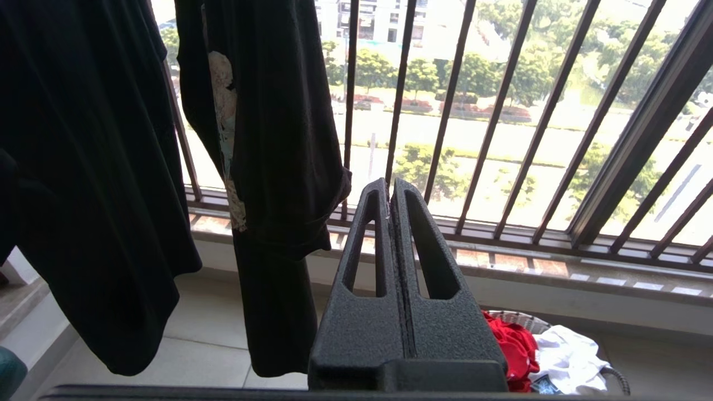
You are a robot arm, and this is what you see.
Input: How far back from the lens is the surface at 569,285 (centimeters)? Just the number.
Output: 115.8
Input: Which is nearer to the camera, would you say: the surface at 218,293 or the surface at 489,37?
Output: surface at 489,37
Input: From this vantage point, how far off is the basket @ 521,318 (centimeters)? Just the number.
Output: 96.2
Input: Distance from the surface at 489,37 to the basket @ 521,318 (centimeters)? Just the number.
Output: 72.1
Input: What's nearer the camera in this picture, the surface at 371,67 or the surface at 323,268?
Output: surface at 371,67
